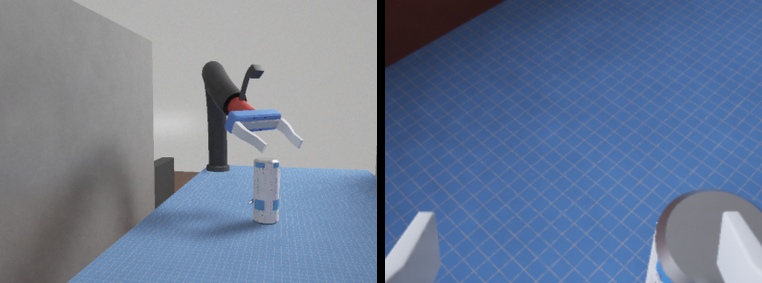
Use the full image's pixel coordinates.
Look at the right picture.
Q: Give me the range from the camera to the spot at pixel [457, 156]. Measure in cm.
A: 39.5 centimetres
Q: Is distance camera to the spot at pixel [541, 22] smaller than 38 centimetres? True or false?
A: false
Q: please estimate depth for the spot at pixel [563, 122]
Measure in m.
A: 0.413 metres
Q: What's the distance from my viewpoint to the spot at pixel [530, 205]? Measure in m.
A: 0.363 metres
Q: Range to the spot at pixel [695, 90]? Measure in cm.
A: 43.0 centimetres
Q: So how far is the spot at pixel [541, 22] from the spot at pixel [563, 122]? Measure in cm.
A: 14.0 centimetres
